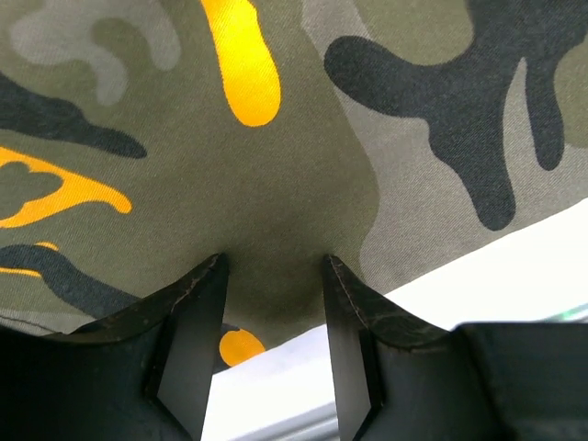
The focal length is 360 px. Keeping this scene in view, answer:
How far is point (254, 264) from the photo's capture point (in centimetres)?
15.1

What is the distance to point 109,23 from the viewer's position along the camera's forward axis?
0.11 metres

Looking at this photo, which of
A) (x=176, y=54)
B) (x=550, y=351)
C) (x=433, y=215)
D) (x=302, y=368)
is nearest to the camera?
(x=550, y=351)

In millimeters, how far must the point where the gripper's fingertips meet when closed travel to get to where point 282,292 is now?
17

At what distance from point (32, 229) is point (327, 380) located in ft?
0.50

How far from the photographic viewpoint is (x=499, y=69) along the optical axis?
11.4 cm

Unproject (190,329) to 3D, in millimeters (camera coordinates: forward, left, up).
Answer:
(98, 26, -29)

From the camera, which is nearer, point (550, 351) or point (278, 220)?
point (550, 351)

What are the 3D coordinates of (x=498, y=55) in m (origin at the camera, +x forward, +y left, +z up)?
(0.112, -0.067, 0.053)

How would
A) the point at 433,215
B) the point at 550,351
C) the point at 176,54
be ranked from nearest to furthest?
1. the point at 550,351
2. the point at 176,54
3. the point at 433,215

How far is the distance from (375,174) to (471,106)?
38mm

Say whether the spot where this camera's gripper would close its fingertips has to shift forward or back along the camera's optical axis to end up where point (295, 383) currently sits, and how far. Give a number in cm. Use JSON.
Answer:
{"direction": "forward", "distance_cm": 3.9}

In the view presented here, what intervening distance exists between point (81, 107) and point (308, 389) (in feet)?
0.55

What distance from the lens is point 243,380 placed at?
188mm

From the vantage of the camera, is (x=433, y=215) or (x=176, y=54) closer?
(x=176, y=54)

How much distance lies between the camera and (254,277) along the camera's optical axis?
0.15 m

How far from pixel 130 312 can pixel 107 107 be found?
0.07 m

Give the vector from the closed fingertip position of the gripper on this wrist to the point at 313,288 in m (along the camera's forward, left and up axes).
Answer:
(0.008, -0.017, -0.011)

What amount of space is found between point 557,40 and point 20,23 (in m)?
0.16

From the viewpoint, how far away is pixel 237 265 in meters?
0.15

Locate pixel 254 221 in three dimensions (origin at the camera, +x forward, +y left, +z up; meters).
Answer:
(0.141, 0.013, 0.001)

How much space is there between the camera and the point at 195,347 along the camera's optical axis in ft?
0.34

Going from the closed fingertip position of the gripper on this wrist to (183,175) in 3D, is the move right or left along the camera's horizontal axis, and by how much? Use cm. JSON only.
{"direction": "left", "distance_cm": 3.3}

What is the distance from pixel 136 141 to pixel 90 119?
0.64 inches

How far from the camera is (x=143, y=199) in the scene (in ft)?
0.45

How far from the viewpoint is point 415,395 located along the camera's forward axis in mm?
50

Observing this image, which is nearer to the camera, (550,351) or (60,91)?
(550,351)
